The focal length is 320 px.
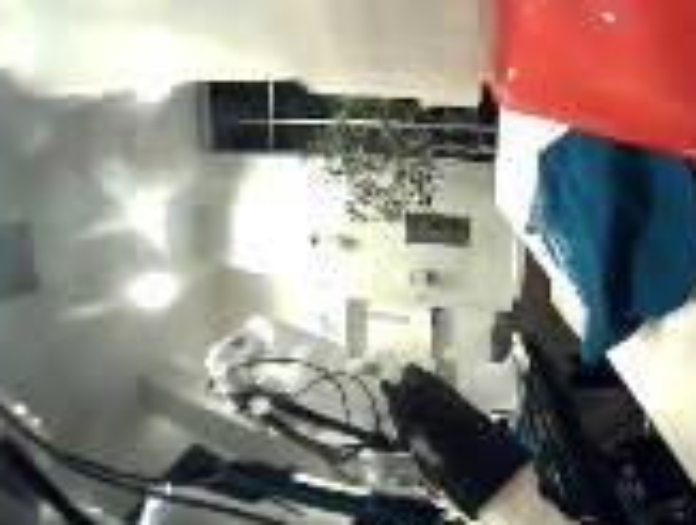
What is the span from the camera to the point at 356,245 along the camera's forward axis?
155.11 inches

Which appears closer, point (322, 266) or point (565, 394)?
point (565, 394)

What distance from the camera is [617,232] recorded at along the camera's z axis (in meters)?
0.230

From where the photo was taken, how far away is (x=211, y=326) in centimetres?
474.4

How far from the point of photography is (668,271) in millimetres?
200

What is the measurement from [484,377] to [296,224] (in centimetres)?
362.4

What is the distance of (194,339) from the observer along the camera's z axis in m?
4.440

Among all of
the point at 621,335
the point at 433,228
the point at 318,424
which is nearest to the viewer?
the point at 621,335

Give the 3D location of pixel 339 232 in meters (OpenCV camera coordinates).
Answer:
(-0.104, -0.343, 3.944)

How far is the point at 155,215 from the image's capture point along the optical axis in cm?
362.5

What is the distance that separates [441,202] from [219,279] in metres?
3.128

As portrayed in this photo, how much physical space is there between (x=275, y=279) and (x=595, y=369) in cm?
415.6

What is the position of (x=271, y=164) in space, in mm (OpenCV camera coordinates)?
(-970, -1141, 3955)

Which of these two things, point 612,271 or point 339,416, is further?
point 339,416

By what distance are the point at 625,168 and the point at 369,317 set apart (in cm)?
422.6

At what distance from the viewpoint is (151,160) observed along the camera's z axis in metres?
3.393

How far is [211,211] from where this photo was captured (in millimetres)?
4341

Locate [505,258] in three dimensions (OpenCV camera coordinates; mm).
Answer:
(1765, 17, 3492)

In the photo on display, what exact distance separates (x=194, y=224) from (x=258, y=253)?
36.34 inches

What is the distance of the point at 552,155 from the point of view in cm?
29.7

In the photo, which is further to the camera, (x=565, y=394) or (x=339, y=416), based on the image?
(x=339, y=416)

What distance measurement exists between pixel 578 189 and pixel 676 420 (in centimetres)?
25.9

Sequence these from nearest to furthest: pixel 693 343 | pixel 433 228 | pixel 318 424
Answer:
pixel 693 343 → pixel 318 424 → pixel 433 228
